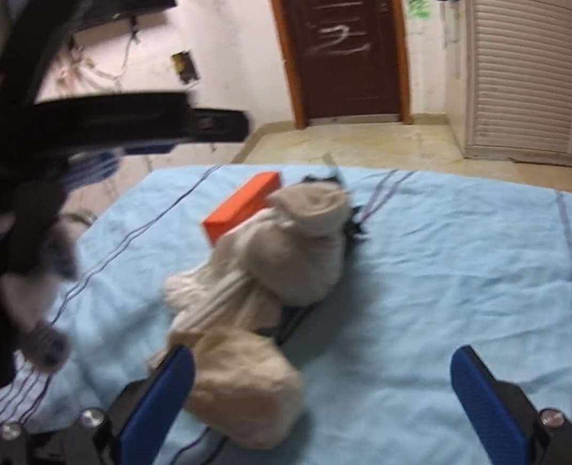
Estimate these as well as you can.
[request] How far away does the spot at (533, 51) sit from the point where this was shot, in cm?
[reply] approximately 122.6 cm
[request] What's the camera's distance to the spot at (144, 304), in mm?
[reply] approximately 232 mm
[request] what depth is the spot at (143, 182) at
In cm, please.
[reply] approximately 42.2 cm
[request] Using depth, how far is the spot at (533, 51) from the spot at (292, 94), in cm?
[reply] approximately 175.6 cm
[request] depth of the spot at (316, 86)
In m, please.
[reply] approximately 2.403 m
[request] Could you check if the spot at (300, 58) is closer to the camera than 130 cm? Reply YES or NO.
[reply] NO
